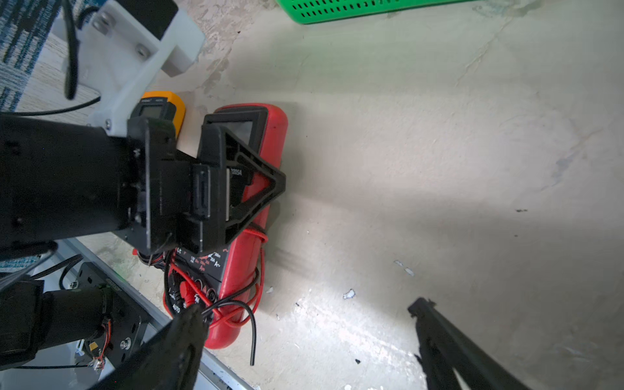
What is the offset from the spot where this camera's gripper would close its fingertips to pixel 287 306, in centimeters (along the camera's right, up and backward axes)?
(-2.0, -5.0, -11.4)

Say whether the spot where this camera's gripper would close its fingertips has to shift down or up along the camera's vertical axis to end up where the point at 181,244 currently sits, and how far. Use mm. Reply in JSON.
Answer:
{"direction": "up", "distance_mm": 24}

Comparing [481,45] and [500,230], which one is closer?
[500,230]

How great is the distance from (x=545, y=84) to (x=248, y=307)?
273 mm

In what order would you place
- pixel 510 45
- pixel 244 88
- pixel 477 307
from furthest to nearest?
1. pixel 244 88
2. pixel 510 45
3. pixel 477 307

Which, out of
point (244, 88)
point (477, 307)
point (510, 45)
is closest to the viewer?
point (477, 307)

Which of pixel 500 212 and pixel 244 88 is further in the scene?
pixel 244 88

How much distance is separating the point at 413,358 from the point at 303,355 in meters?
0.091

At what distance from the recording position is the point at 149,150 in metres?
0.109

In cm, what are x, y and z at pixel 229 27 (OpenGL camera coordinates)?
(-12.3, 24.4, -34.4)

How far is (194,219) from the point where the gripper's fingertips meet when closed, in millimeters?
74

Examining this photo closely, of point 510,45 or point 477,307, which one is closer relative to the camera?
point 477,307

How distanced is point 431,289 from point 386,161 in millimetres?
102

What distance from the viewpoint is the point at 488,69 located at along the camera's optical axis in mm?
177

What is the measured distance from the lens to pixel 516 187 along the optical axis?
154 millimetres

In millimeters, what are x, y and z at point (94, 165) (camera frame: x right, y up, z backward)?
(-100, 12, -103)

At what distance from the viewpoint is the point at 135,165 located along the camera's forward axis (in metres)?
0.113

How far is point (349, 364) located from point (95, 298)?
350mm

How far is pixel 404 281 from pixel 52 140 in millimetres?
218

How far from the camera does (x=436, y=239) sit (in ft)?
0.552

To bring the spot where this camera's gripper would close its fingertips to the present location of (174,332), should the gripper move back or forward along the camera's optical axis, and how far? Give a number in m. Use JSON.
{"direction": "back", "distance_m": 0.018}

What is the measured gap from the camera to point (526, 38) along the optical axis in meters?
0.170

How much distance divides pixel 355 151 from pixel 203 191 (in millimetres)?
143

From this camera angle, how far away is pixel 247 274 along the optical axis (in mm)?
185

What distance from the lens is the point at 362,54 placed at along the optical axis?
23.0 cm

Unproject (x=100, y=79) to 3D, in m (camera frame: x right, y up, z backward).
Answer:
(-0.113, 0.057, -0.119)

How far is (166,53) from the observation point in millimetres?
127
